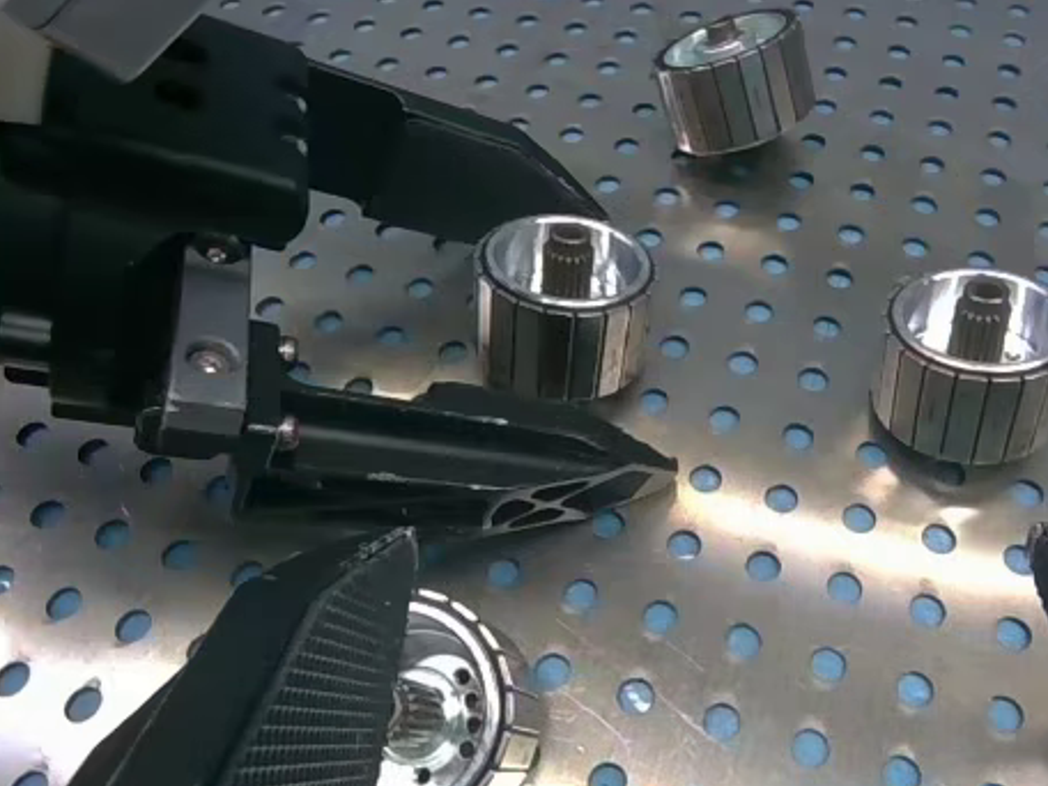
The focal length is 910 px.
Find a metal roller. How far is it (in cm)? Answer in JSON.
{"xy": [980, 338], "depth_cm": 17.5}
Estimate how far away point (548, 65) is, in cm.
27.5
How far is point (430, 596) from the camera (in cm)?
13.9
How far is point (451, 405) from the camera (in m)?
0.154
